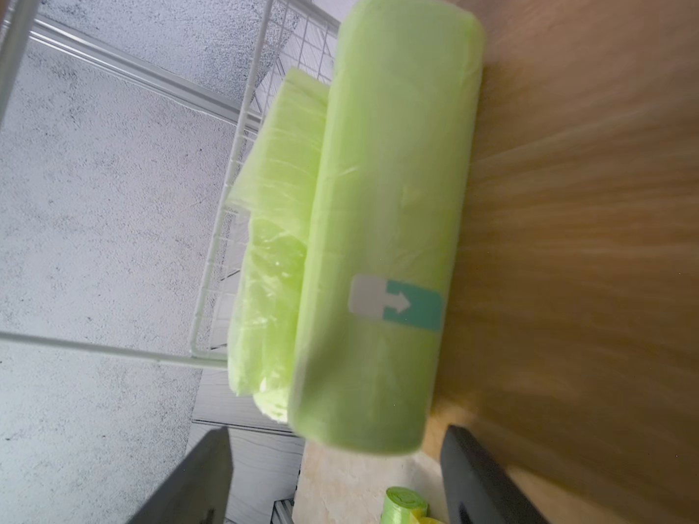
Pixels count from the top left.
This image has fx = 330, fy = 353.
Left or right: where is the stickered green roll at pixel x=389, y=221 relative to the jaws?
Pretty sure it's right.
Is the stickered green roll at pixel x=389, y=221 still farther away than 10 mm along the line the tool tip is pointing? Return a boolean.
true
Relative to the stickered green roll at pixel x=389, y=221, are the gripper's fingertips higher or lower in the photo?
In the photo, the gripper's fingertips appear lower than the stickered green roll at pixel x=389, y=221.
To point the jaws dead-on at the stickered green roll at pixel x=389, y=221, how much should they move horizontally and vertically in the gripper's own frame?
Shift 13 mm right and 53 mm up.
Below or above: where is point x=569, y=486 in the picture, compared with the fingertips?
Point x=569, y=486 appears below the fingertips in the picture.
